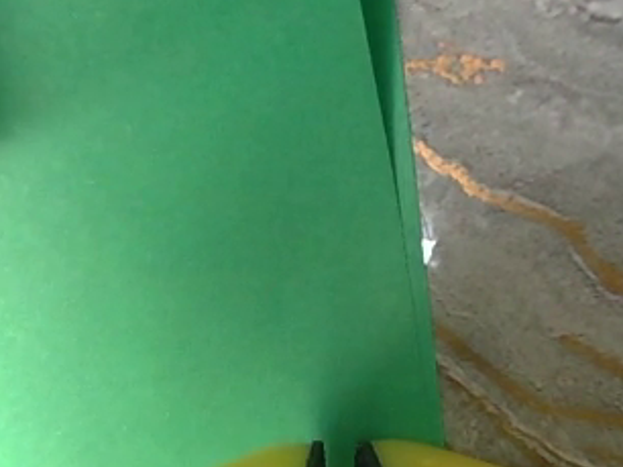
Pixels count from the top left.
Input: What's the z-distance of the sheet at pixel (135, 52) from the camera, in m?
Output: 0.079 m.
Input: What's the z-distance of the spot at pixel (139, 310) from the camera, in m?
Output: 0.094 m.
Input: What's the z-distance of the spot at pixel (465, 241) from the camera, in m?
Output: 0.076 m.
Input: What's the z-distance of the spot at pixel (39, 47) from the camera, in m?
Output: 0.082 m.
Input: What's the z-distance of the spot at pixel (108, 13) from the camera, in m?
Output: 0.078 m.
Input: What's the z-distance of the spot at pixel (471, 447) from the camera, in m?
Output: 0.085 m.
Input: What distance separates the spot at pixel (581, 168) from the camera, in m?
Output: 0.067 m.
